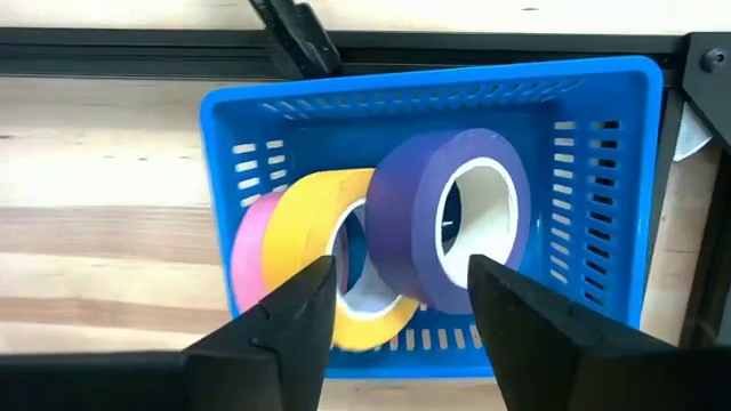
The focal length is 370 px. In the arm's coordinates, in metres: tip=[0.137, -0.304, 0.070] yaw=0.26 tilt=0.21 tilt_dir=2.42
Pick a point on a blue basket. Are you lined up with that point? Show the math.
Blue basket: pixel (434, 79)
Going straight down, the gripper lands at: (408, 267)
Error right in the picture ≈ 0.006 m
Error up in the picture ≈ 0.056 m
Picture right, in the arm's axes = (cos(yaw), sin(yaw)) = (cos(0.26), sin(0.26)) = (0.966, 0.257)
Picture up, in the arm's axes = (-sin(yaw), cos(yaw)) = (-0.257, 0.966)
Move = error right × picture right + error up × picture up = 0.006 × (0.966, 0.257) + 0.056 × (-0.257, 0.966) = (-0.009, 0.056) m
New position = tip + move = (0.137, -0.304) + (-0.009, 0.056) = (0.128, -0.248) m
Distance to move = √((-0.009)² + 0.056²) = 0.057 m
Lined up (within 0.02 m)? 0.057 ≥ 0.02, so no
